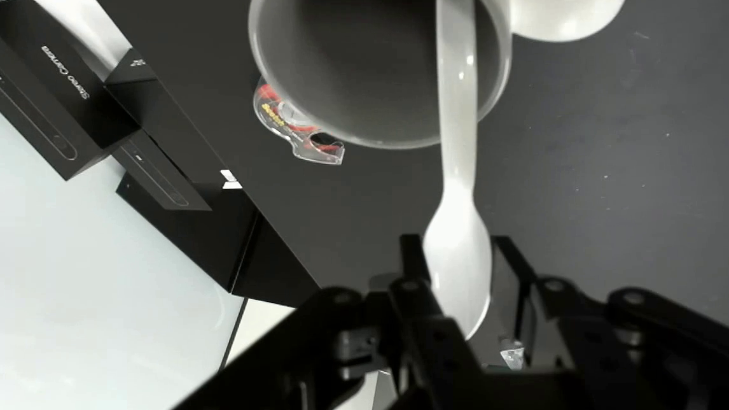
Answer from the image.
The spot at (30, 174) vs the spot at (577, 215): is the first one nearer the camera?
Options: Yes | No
No

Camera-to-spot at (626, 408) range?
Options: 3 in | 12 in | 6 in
3 in

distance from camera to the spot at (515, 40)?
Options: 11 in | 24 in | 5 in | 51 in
11 in

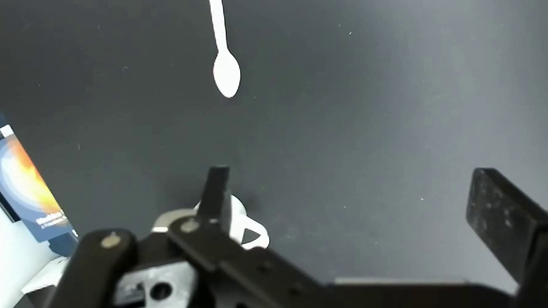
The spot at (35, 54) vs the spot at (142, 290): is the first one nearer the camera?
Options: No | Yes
No

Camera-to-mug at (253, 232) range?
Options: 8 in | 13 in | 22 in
22 in

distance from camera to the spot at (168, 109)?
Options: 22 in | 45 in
22 in

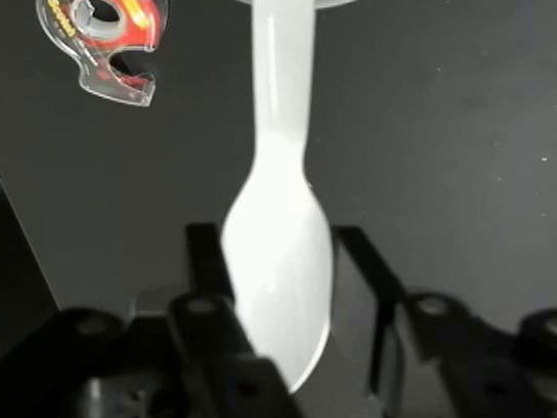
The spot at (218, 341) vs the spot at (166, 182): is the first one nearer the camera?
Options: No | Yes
Yes

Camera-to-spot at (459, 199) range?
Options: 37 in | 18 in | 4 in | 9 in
18 in

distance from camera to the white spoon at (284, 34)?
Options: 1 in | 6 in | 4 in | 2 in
6 in

